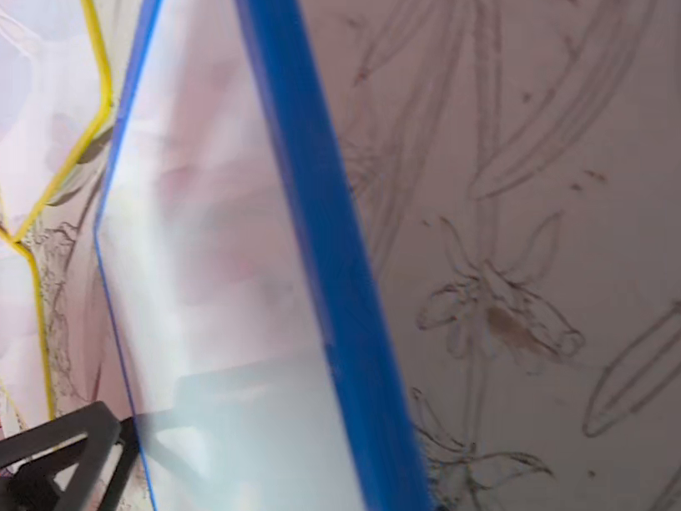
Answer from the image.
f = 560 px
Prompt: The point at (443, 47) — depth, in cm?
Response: Its depth is about 14.9 centimeters.

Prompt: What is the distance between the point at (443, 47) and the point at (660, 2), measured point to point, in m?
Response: Close to 0.043 meters.

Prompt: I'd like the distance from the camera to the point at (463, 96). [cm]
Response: Close to 14.8 centimeters.

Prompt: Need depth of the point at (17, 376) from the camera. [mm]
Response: Its depth is about 560 millimeters.

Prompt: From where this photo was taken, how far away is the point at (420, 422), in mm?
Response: About 176 millimeters.

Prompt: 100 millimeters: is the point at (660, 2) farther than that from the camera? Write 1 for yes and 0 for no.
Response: 1

